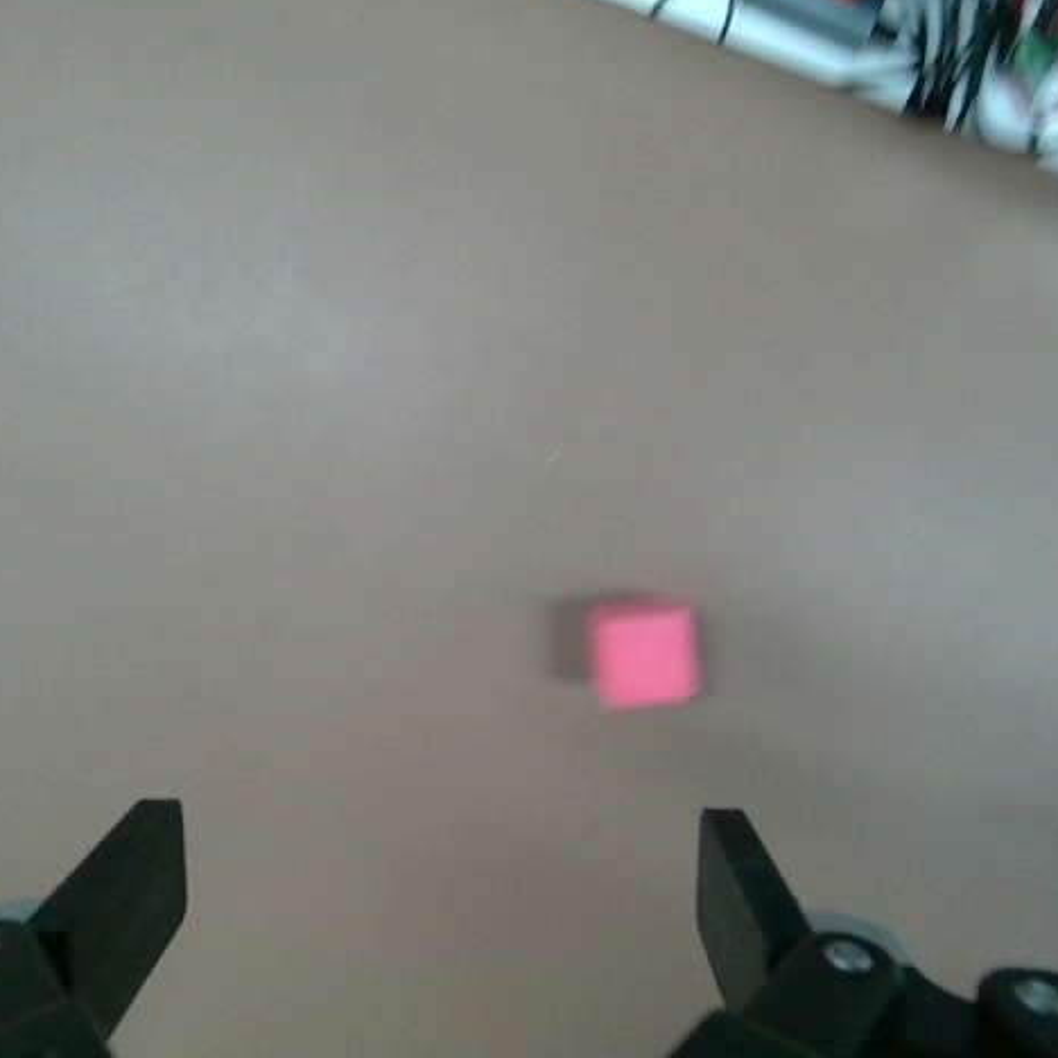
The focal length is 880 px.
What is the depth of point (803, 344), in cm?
62.6
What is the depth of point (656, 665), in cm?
58.9
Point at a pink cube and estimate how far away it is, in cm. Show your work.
Location: (643, 638)
Edge pixels: (639, 600), (648, 704)
Apparent size = √((648 − 639)² + (704 − 600)²) = 104 px
True size ≈ 7.0 cm
Distance = focal length × true size / apparent size = 880 × 7.0 / 104 = 59.2 cm
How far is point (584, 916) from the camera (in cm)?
66.2
